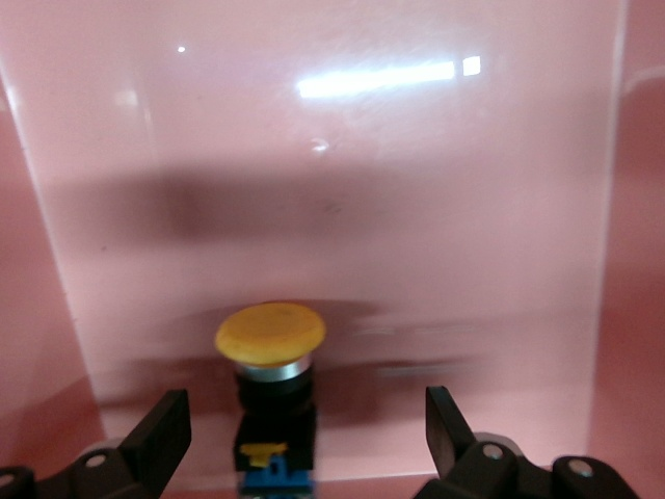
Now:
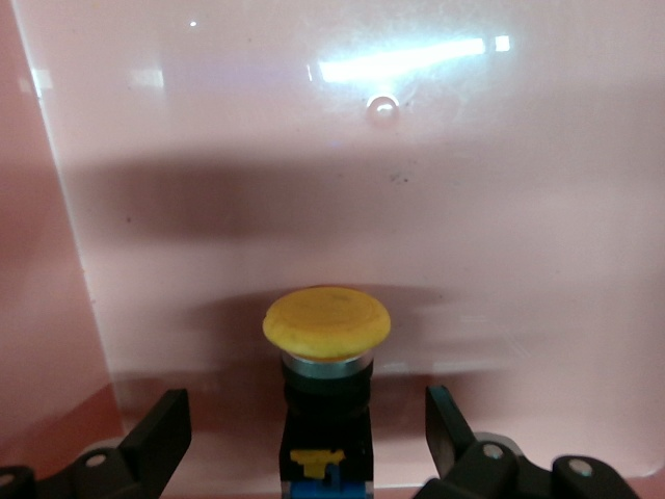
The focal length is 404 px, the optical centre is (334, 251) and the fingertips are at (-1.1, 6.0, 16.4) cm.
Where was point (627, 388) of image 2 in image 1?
[546, 382]
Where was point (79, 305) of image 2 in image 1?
[59, 315]
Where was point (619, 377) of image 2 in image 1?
[538, 373]
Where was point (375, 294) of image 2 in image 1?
[316, 308]
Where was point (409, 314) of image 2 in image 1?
[346, 324]
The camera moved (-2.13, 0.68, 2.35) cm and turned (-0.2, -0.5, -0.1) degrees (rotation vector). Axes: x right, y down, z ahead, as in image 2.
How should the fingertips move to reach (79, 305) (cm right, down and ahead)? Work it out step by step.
In image 1: (59, 315)
Lens distortion: small, but the parallax is too slight for a reliable depth
Estimated depth ~ 14.6 cm
Right of the camera ~ -9.4 cm
Down from the camera ~ 2.0 cm
From the fingertips = (right, down, depth) - fingertips = (-9.4, 2.0, 14.6) - (-1.1, 6.0, 16.4) = (-8.3, -4.0, -1.8) cm
Is that point where the fingertips would close? no
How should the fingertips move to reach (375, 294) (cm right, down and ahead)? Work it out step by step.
In image 1: (316, 308)
Lens distortion: small
With the camera's turn undone = (316, 308) rotated by (0.2, 0.5, 0.1) degrees = (319, 307)
Parallax in x = 319 - 375 = -56 px
Pixels from centre = 319 - 334 = -15 px
Depth = (focal length * move right - pixels from centre * move ahead) / parallax = (404 * (-2.13) - (-15) * 2.35) / (-56) = (-860.52 - (-35.25)) / (-56) = -825.27 / (-56) = 14.7 cm
Right of the camera = (x - centre x) * depth / focal length = (375 - 334) * 14.7 / 404 = 1.5 cm
Down from the camera = (y - centre y) * depth / focal length = (294 - 251) * 14.7 / 404 = 1.6 cm
From the fingertips = (right, down, depth) - fingertips = (1.5, 1.6, 14.7) - (-1.1, 6.0, 16.4) = (2.6, -4.4, -1.7) cm
Is that point where the fingertips would close? no
